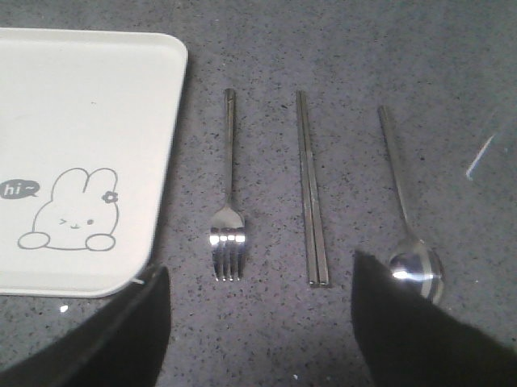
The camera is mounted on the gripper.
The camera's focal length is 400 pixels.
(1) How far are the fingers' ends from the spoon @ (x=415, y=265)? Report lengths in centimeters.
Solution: roughly 19.2 cm
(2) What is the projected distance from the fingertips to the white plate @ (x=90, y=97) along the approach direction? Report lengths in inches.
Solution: roughly 10.5 in
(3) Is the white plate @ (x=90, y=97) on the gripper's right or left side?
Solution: left
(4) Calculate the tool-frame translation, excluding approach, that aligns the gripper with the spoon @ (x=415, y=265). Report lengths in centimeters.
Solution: 10.6 cm to the right, 7.8 cm down
